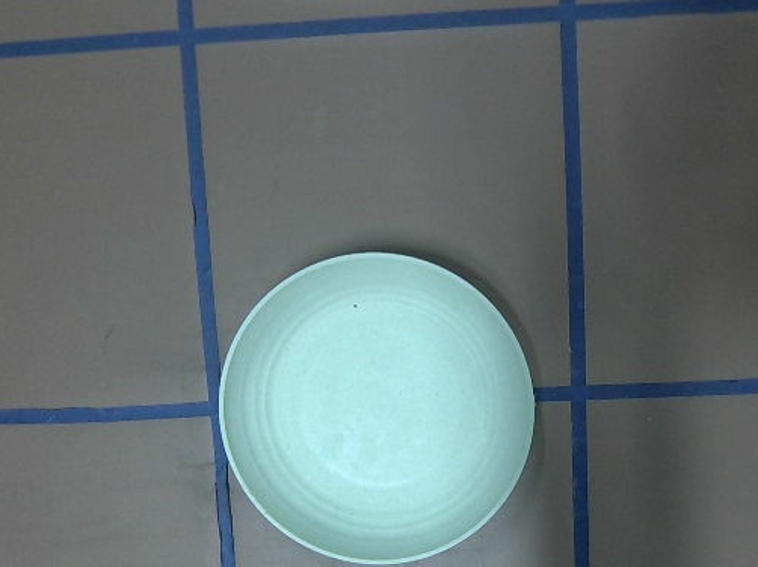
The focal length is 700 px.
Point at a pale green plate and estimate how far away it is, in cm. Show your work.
Position in the image: (379, 432)
Endpoints: (221, 407), (533, 407)
Span in the image = 533 - 221 = 312 px
Physical span ≈ 20.2 cm
Distance from the camera = focal length · physical span / span in the image = 700 · 20.2 / 312 = 45.3 cm
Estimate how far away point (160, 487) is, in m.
0.484
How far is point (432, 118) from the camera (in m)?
0.451
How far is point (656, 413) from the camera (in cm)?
46.4
